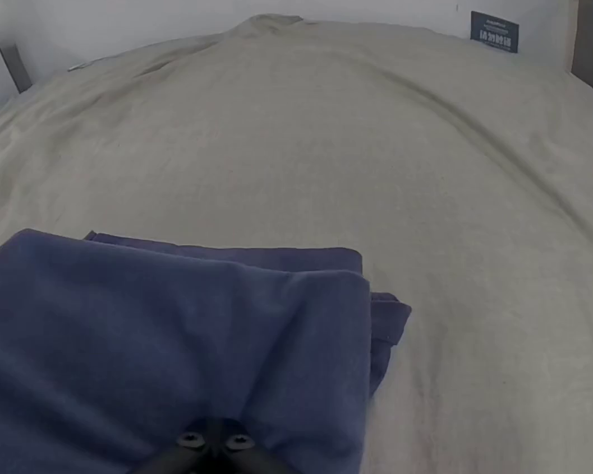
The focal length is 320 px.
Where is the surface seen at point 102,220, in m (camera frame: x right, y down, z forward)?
(-0.140, -0.016, 0.203)

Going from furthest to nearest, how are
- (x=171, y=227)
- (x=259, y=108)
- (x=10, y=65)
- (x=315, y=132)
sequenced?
(x=10, y=65) > (x=259, y=108) > (x=315, y=132) > (x=171, y=227)

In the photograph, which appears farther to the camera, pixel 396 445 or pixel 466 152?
pixel 466 152

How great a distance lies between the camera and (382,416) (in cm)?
11.4

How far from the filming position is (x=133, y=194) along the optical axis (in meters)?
0.224

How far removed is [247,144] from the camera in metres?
0.267

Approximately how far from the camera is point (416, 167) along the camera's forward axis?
240 mm

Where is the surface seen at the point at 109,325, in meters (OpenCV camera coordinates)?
(-0.074, 0.035, 0.108)

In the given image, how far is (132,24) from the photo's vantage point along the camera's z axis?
0.923 meters

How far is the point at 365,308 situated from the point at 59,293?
0.130 metres

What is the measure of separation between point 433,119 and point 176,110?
28.2 cm

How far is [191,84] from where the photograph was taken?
0.409 metres

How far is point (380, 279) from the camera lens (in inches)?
6.49

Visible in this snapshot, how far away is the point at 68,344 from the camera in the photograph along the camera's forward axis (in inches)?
3.90

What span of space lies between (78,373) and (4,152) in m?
0.431

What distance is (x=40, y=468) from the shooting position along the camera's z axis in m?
0.068

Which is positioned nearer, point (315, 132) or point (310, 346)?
point (310, 346)

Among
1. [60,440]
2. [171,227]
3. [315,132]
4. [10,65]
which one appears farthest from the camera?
[10,65]

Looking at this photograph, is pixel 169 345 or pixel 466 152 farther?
pixel 466 152

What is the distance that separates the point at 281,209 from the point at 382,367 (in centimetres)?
11.6

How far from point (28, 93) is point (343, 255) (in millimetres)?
1182

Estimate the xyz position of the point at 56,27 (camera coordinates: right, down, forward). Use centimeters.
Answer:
(-91.7, -95.5, 90.5)

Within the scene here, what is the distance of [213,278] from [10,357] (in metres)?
0.093
